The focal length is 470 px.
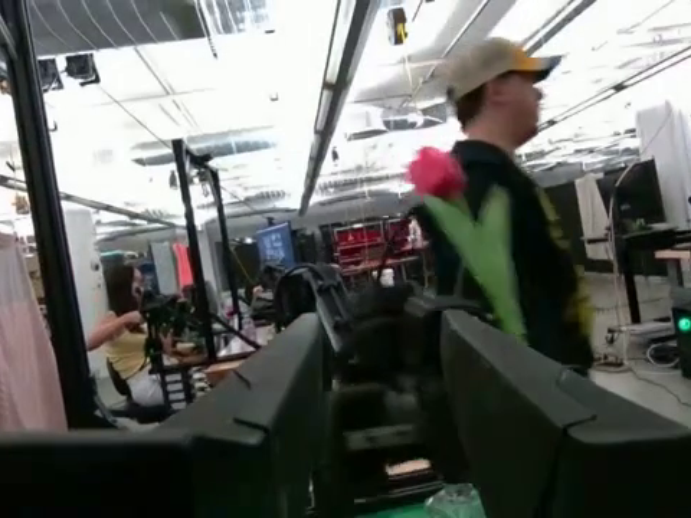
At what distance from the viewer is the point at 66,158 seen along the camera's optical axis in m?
4.546

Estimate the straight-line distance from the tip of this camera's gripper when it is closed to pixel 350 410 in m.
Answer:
0.174

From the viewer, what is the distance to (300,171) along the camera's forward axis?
5.202m

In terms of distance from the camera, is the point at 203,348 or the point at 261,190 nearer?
the point at 203,348

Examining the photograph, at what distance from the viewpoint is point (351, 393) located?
27.2cm

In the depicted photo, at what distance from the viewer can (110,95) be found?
3.971 meters

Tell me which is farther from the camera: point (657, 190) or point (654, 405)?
point (657, 190)

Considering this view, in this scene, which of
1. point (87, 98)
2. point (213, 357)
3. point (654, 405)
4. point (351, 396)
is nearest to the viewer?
point (351, 396)

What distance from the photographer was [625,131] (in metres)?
4.931

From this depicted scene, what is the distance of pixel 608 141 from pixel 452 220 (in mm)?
5545

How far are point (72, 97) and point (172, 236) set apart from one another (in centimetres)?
179.2

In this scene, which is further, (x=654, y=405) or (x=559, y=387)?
(x=654, y=405)

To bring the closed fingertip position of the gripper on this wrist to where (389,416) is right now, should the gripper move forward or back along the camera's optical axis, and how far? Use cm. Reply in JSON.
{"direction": "forward", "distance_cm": 17.1}

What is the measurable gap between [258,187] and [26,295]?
2472 millimetres

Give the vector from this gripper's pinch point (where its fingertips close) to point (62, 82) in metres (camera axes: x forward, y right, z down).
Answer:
(3.349, -2.157, -1.359)

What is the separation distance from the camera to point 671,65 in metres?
4.283

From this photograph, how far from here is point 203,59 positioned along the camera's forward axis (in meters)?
3.608

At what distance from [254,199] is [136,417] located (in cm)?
312.9

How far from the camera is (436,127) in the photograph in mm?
5442

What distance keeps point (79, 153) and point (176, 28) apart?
8.539 ft

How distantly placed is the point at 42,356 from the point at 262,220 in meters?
2.530

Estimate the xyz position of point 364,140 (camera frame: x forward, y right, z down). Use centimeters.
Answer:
(536.6, 21.7, -135.8)

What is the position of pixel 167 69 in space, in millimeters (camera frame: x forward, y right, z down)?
(3709, -1434, -1526)

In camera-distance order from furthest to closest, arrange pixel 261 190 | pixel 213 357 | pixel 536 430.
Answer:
1. pixel 261 190
2. pixel 213 357
3. pixel 536 430

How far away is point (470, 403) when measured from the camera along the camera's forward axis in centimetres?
8.9

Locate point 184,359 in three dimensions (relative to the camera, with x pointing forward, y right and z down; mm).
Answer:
(2198, -764, 475)

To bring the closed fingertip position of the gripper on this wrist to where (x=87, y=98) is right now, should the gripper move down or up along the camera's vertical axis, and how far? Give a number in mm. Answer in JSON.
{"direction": "up", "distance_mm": 1380}
